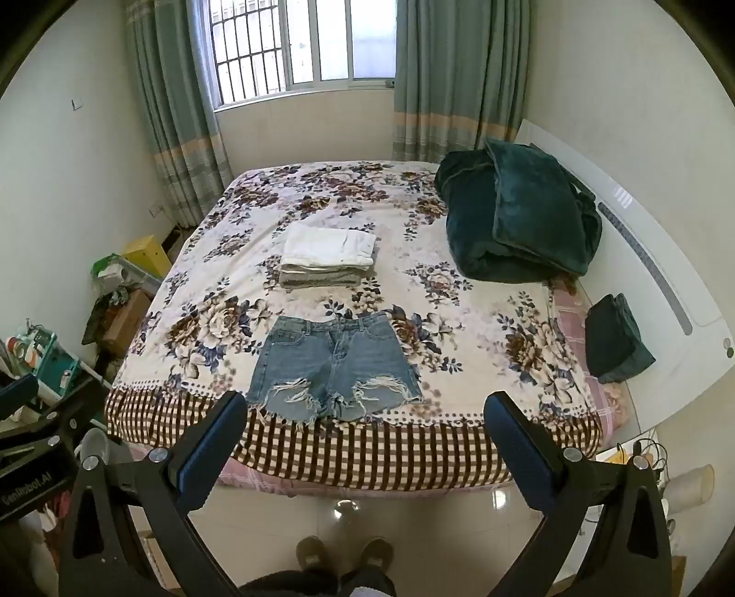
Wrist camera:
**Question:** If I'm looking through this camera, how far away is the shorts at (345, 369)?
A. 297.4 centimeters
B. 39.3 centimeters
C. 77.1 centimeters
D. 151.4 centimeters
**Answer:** C

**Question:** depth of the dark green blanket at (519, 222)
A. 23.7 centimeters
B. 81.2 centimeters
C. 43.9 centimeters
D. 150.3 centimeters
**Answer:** B

